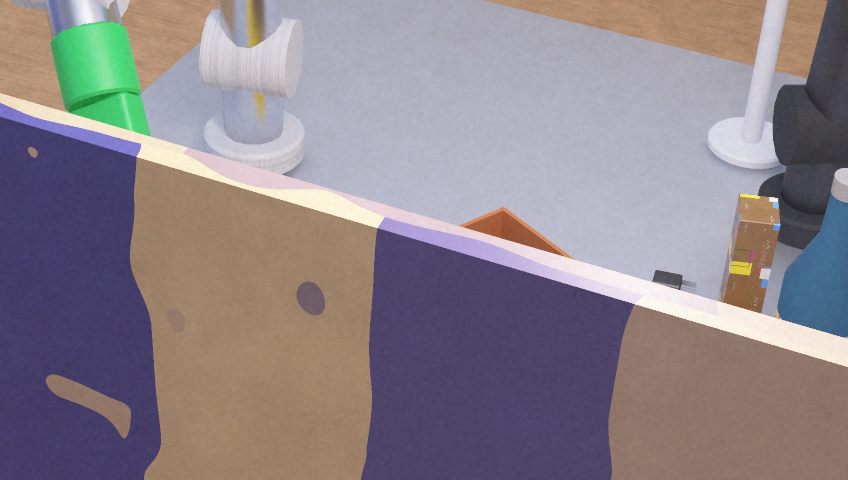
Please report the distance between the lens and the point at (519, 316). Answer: In this image, the depth of the point at (519, 316) is roughly 78 cm.
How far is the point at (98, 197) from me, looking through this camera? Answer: As far as I can tell, the point at (98, 197) is 86 cm from the camera.
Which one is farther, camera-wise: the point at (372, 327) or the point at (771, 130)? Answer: When the point at (372, 327) and the point at (771, 130) are compared by camera distance, the farther is the point at (771, 130).
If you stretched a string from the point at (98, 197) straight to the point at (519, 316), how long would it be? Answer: The segment joining the point at (98, 197) and the point at (519, 316) has a length of 24 cm.
